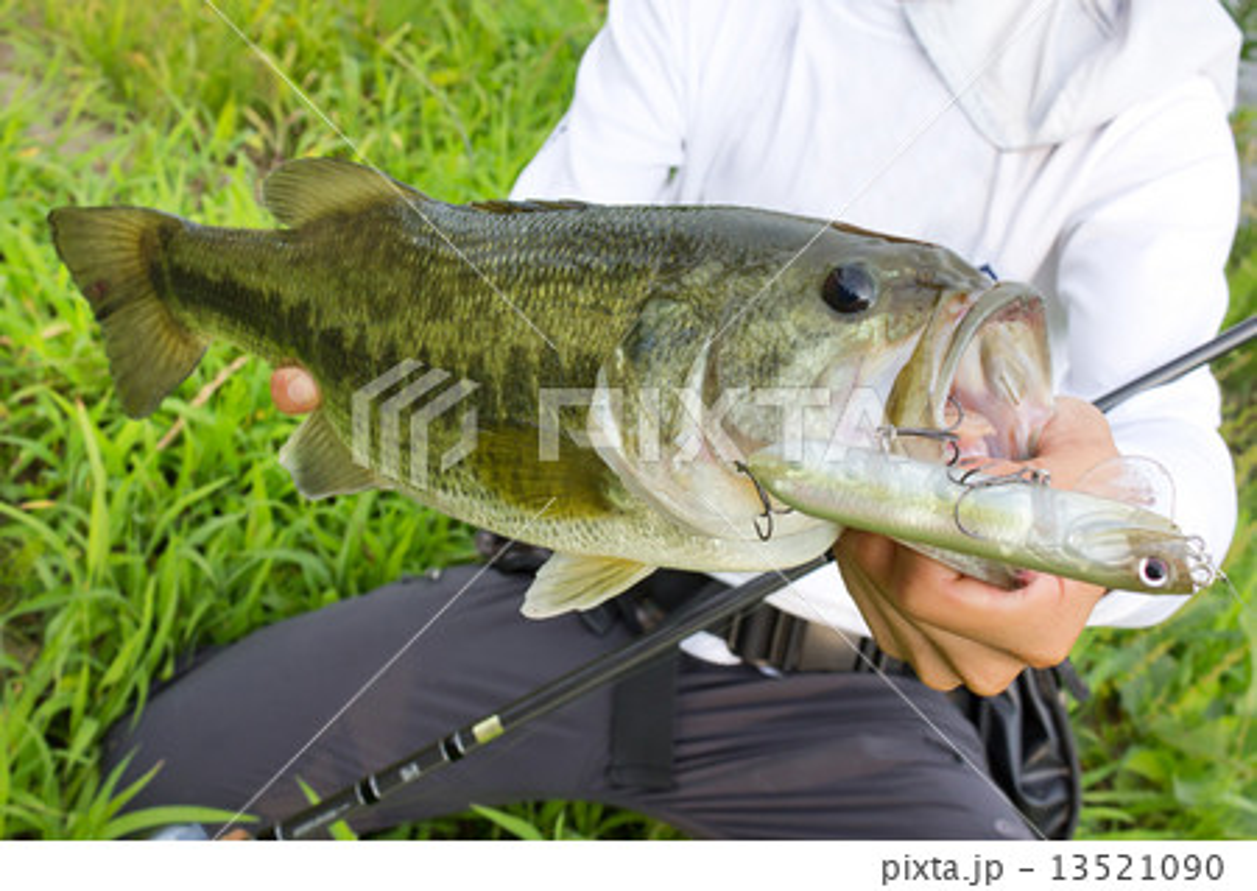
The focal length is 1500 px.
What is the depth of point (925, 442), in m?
0.477
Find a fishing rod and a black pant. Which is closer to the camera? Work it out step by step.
Fishing rod: pixel (537, 702), depth: about 76.0 cm
Black pant: pixel (568, 752), depth: about 88.5 cm
Depths: 76.0 < 88.5
Closer: fishing rod
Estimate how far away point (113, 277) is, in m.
0.640
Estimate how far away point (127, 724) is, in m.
0.893
